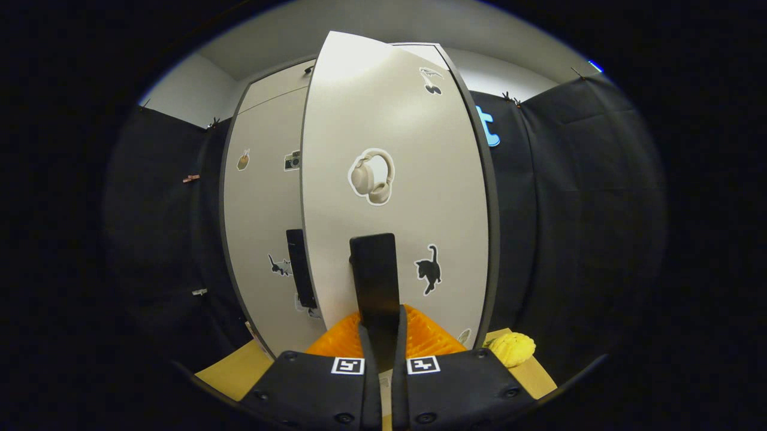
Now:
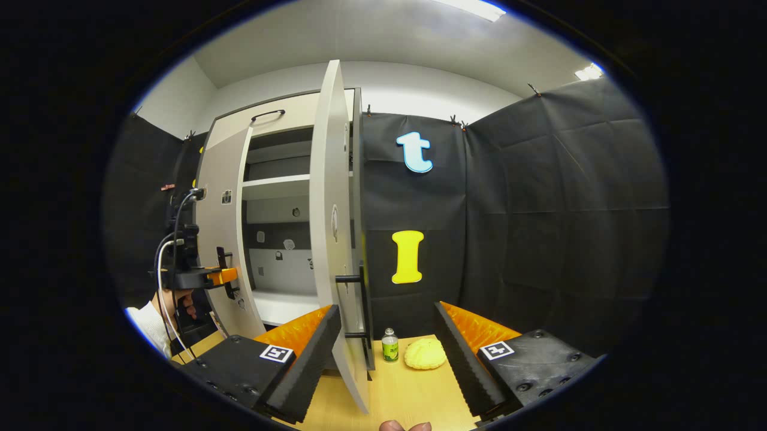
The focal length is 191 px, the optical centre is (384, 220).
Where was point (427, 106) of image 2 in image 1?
[478, 82]
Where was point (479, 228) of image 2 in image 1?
[551, 208]
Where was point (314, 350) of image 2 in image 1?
on the gripper
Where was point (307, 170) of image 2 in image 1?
hidden
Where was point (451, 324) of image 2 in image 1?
on the gripper
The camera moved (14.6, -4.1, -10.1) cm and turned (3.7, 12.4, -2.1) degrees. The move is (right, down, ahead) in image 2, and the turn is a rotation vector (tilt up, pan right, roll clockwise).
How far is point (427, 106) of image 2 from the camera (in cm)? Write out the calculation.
Same point in image 1: (478, 82)
Lens distortion: too large to triangulate
Depth by eye ~ 105.6 cm
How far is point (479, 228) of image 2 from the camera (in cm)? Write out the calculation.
Same point in image 1: (551, 208)
Lens distortion: too large to triangulate
Depth by eye ~ 94.8 cm
